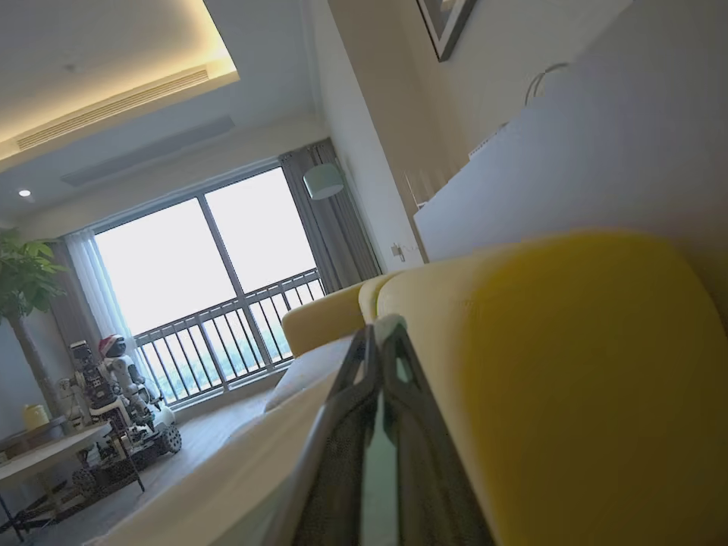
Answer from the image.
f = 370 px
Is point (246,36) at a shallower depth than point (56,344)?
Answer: Yes.
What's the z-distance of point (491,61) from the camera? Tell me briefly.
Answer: Maybe 1.03 metres.
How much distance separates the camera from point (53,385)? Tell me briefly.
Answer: 2.55 metres, roughly.
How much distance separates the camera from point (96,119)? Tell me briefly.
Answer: The depth is 2.30 metres.
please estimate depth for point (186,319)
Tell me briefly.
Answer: Around 3.25 metres.
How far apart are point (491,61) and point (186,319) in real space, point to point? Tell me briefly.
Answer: Just about 3.06 metres.
